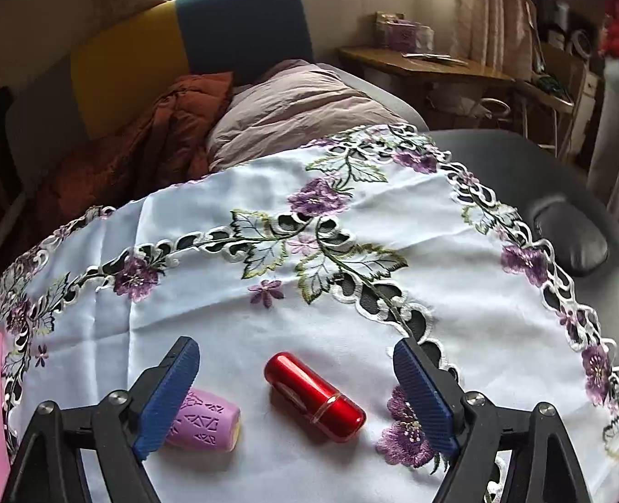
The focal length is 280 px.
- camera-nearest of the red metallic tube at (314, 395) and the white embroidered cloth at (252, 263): the red metallic tube
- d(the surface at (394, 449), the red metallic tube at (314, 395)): 64 millimeters
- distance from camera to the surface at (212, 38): 602 millimeters
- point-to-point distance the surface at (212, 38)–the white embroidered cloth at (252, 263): 753 millimeters
